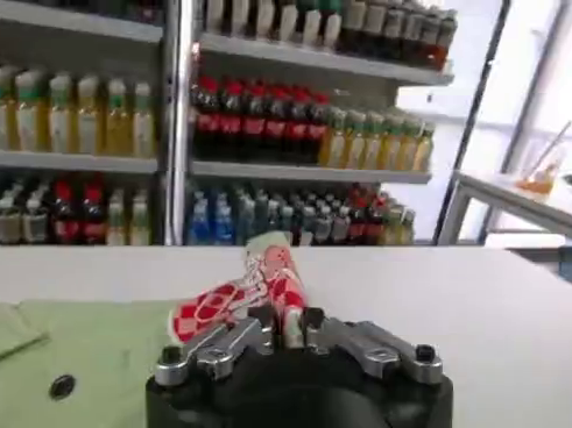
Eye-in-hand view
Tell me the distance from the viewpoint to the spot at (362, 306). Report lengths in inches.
Approx. 17 in

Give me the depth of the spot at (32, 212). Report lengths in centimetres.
Approx. 103 cm

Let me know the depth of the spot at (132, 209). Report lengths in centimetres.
Approx. 117 cm

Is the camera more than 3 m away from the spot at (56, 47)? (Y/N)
N

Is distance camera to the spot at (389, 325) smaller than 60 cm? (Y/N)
Y

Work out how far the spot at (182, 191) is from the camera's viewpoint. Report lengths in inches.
Approx. 42 in

